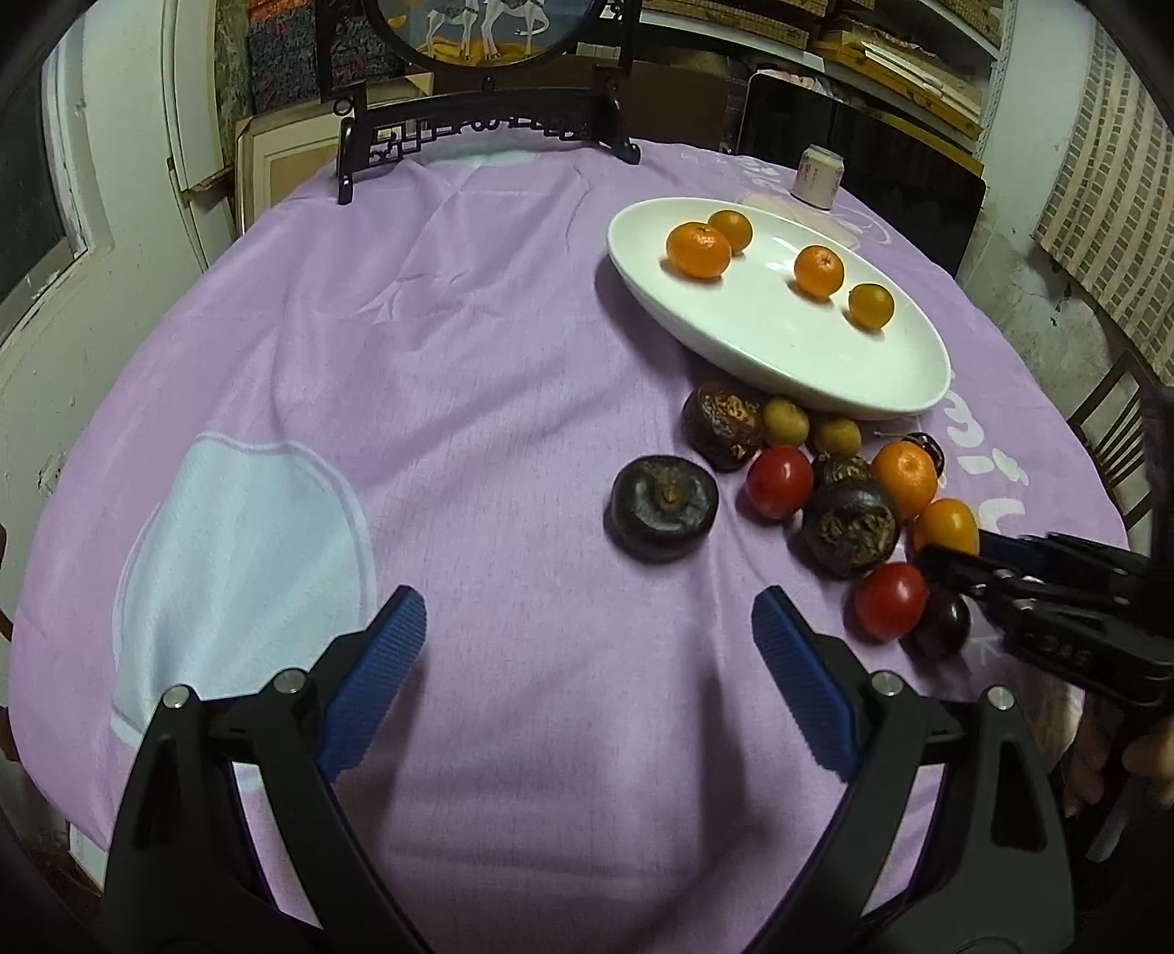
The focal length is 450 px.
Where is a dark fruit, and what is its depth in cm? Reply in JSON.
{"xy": [662, 508], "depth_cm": 15.7}
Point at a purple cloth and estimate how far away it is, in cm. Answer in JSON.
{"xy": [588, 766], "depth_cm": 11.5}
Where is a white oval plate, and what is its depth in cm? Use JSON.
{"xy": [792, 346], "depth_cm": 25.5}
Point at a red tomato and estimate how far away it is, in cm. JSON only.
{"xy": [780, 481], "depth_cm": 16.9}
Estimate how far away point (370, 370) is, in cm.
20.7
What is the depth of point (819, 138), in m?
1.869
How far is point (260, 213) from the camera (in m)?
0.951
